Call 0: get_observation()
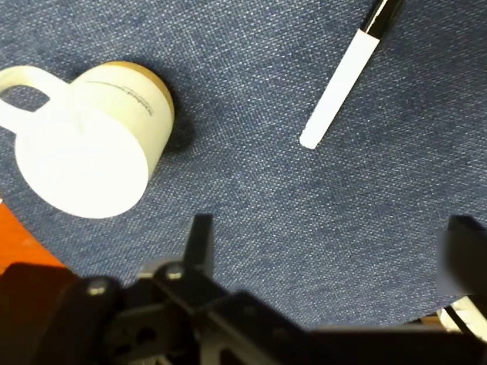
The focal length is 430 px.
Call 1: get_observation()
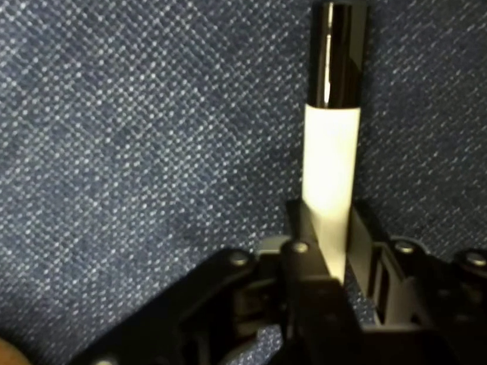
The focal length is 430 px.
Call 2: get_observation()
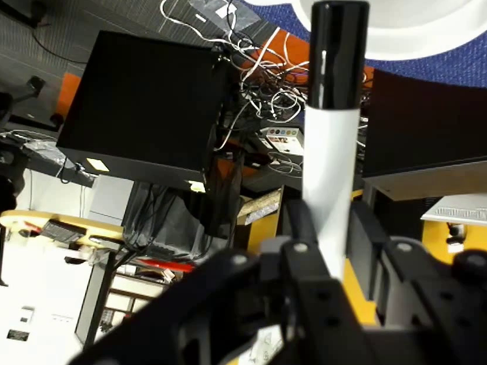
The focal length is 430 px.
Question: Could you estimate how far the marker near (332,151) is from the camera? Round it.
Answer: 15 cm.

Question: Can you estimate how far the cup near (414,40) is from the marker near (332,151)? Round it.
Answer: 9 cm.

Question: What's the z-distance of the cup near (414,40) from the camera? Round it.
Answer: 20 cm.

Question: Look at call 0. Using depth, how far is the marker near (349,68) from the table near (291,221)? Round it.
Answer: 17 cm.

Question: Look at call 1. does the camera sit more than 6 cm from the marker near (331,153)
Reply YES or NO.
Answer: YES.

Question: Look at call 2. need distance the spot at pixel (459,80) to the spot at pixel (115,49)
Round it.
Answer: 150 cm.

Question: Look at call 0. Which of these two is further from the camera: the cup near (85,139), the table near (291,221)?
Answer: The table.

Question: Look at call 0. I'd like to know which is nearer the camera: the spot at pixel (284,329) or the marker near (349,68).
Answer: The spot at pixel (284,329).

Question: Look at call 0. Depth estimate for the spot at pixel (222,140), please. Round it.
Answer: 39 cm.

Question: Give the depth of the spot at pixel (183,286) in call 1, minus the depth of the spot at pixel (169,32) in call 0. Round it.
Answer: -23 cm.

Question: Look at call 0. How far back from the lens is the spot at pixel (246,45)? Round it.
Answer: 34 cm.

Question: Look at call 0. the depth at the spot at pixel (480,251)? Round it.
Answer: 14 cm.

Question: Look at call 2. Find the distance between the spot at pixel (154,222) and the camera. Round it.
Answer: 169 cm.

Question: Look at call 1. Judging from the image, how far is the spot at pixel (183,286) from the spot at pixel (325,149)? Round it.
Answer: 7 cm.

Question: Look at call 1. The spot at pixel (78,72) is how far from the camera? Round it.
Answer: 15 cm.

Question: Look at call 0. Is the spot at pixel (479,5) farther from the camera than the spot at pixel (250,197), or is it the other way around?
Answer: The spot at pixel (250,197).

